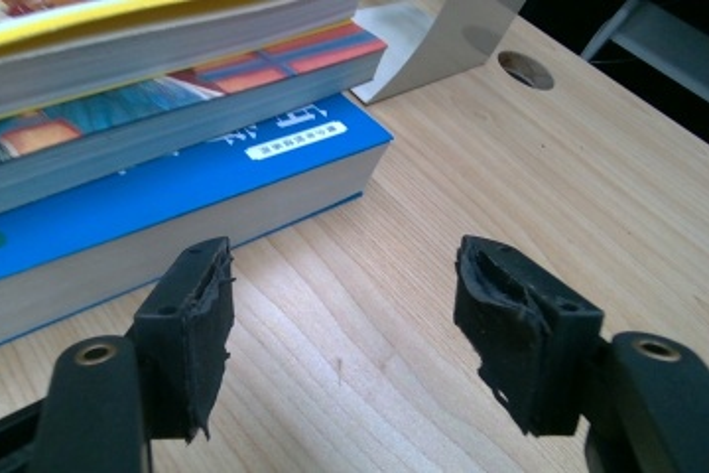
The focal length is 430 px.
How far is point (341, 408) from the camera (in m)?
0.149
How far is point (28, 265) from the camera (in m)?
0.115
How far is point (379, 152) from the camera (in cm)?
18.4
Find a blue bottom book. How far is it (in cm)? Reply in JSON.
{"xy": [52, 257], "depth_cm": 11.8}
